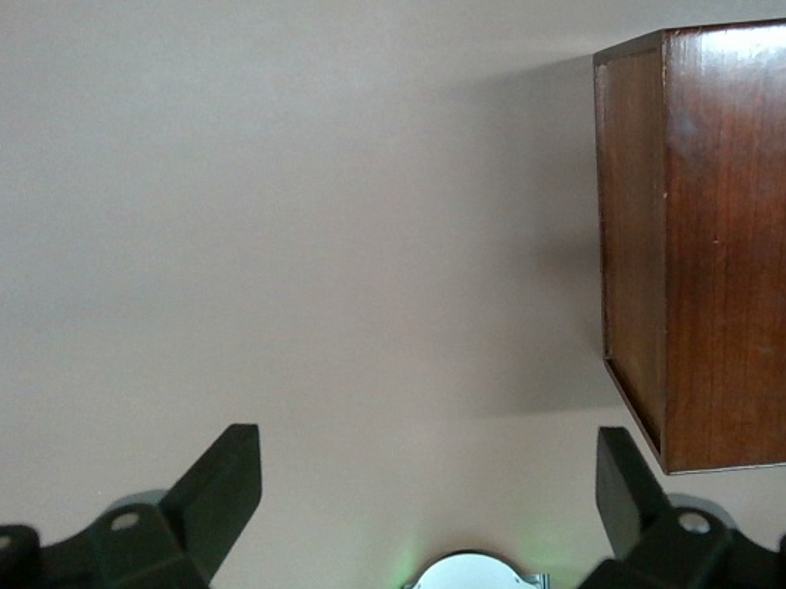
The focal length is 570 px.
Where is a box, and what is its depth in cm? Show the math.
Pixel: (783, 236)
Endpoints: (762, 22), (776, 463)
Size in pixels = √((776 − 762)² + (463 − 22)²) = 441 px
Actual size ≈ 34.5 cm
Depth = focal length × actual size ÷ size in pixels = 570 × 34.5 ÷ 441 = 44.6 cm
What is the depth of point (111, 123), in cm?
61.1
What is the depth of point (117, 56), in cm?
59.5
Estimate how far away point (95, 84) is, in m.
0.60
